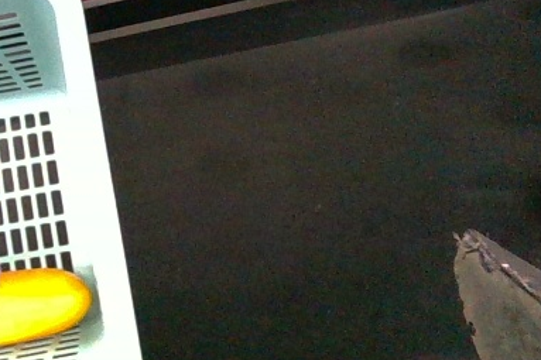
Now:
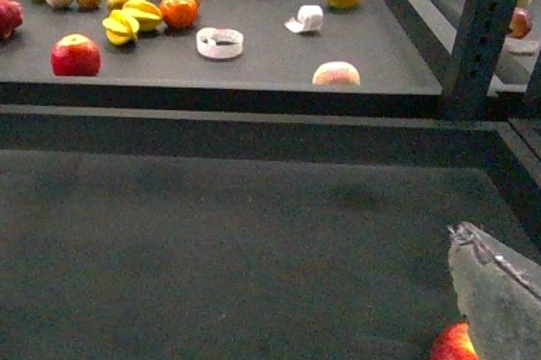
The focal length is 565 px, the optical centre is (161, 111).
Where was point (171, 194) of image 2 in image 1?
[231, 95]
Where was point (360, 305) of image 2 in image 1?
[457, 164]
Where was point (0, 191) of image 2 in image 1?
hidden
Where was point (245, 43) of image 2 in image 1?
out of view
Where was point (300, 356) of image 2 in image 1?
[407, 229]
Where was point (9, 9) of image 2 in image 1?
out of view
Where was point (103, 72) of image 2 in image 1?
out of view
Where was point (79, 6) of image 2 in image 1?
out of view
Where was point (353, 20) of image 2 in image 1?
out of view
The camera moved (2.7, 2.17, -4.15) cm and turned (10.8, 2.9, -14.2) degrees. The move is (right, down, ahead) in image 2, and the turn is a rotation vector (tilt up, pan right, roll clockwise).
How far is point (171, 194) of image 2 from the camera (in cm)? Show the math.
Same point in image 1: (231, 95)
Lens distortion: small
Corrected for the turn = (231, 95) rotated by (-10.8, -2.9, 14.2) degrees = (192, 215)
Shift in x = 192 - 171 = 21 px
Pixels from centre = 192 - 161 = 31 px
Depth = (focal length * move right - pixels from centre * move ahead) / shift = (565 * 2.7 - 31 * (-4.15)) / 21 = (1525.5 - (-128.65)) / 21 = 1654.15 / 21 = 78.8 cm
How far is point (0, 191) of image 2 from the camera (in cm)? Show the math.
Same point in image 1: hidden, so can't triangulate
Estimated depth ≈ 80.4 cm
